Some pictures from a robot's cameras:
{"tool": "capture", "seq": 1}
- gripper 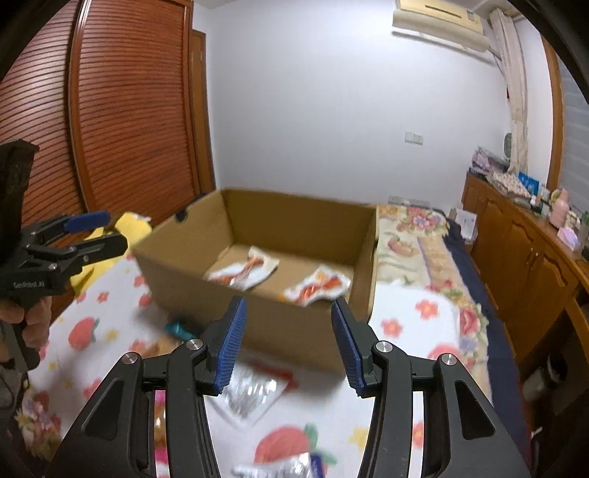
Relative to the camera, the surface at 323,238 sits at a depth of 40.7 cm.
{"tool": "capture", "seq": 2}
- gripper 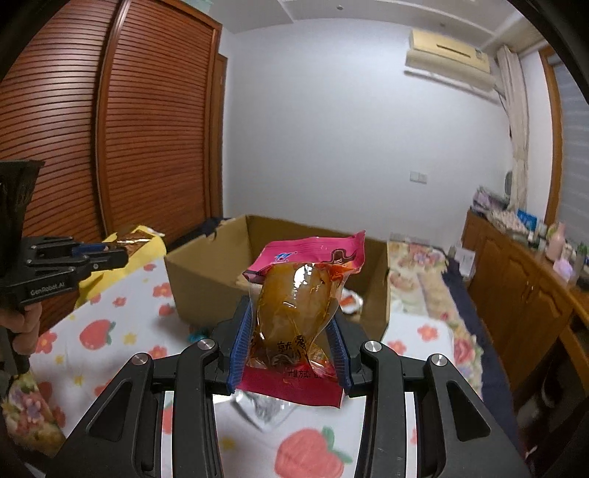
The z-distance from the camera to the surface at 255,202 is 232.3 cm.
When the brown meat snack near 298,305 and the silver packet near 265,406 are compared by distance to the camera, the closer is the brown meat snack.
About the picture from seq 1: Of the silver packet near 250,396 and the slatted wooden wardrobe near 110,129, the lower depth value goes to the silver packet.
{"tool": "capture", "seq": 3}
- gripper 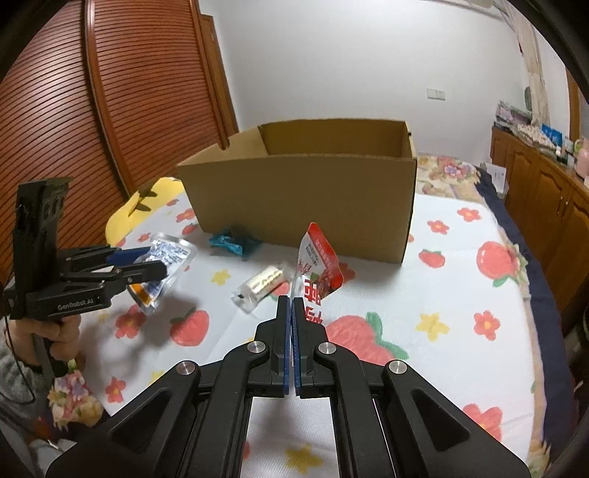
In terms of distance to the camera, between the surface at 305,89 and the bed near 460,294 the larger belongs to the surface at 305,89.
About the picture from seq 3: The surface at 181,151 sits 95.0 cm from the camera.
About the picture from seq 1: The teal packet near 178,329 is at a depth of 26.6 cm.
